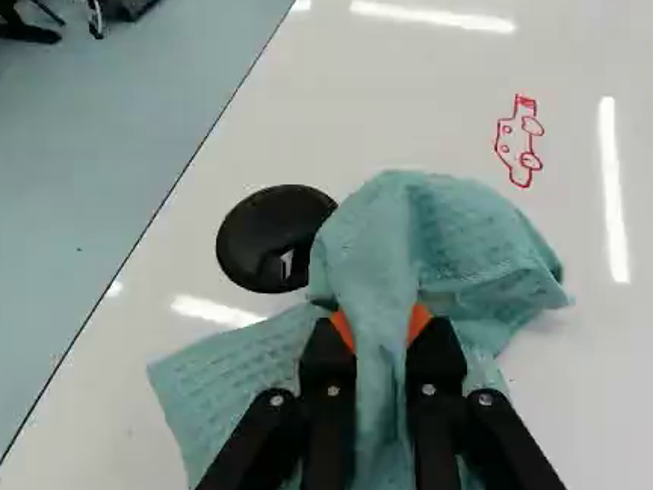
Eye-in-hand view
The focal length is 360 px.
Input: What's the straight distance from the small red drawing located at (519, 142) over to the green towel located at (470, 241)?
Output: approx. 5.6 inches
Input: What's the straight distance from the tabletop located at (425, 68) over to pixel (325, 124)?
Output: approx. 4.7 inches
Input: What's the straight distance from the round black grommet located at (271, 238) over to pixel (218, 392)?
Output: approx. 3.6 inches
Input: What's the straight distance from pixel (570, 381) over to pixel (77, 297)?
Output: approx. 51.6 inches
